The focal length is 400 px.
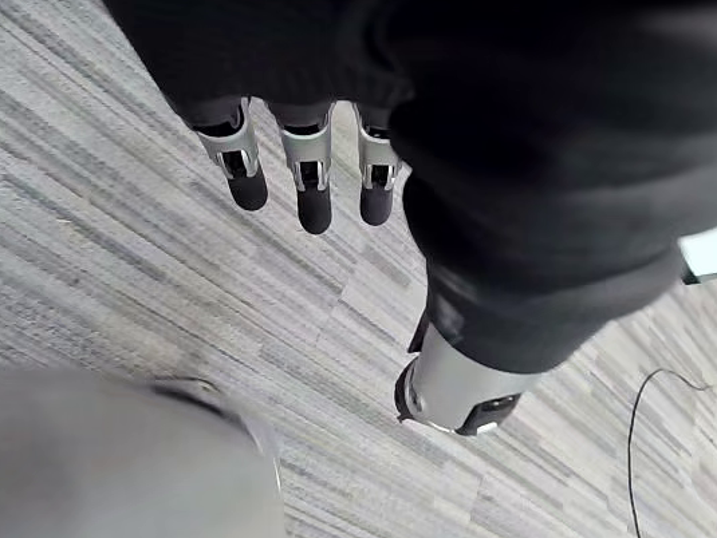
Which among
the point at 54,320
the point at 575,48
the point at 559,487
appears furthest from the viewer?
the point at 559,487

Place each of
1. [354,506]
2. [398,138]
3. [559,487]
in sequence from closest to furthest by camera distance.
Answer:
1. [398,138]
2. [354,506]
3. [559,487]

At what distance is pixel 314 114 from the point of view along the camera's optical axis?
11.3cm

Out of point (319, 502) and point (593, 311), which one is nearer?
point (593, 311)

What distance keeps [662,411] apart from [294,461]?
1.22 m

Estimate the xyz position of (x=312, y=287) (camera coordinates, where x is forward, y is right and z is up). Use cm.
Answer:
(64.8, -7.3, -3.1)

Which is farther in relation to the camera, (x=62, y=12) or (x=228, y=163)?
(x=62, y=12)

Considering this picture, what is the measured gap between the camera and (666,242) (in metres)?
0.07

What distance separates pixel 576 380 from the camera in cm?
101.0

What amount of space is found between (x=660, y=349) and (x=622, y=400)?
1.027 ft

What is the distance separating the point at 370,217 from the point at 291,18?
0.12 m

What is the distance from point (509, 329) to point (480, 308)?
1.3 cm

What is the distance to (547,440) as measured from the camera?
0.91m

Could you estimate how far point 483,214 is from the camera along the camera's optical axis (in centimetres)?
6.1

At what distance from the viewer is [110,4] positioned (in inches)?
2.58

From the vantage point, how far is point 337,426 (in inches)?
24.84

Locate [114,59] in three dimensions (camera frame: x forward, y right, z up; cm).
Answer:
(54.0, -32.0, 27.4)

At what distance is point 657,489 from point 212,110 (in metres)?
1.51

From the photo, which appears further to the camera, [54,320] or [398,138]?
[54,320]

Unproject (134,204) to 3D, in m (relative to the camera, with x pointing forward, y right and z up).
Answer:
(0.527, -0.288, 0.083)

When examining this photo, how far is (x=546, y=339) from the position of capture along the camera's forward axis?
3.29 inches

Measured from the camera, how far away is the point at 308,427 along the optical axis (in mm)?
605

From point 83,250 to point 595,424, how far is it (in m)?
1.15
